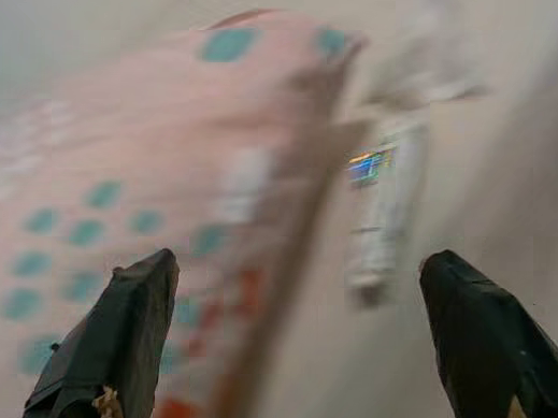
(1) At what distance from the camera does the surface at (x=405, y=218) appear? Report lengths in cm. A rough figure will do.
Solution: 29
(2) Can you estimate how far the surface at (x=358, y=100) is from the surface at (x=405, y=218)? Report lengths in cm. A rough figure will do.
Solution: 12
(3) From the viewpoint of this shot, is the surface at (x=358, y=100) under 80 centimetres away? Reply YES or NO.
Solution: YES
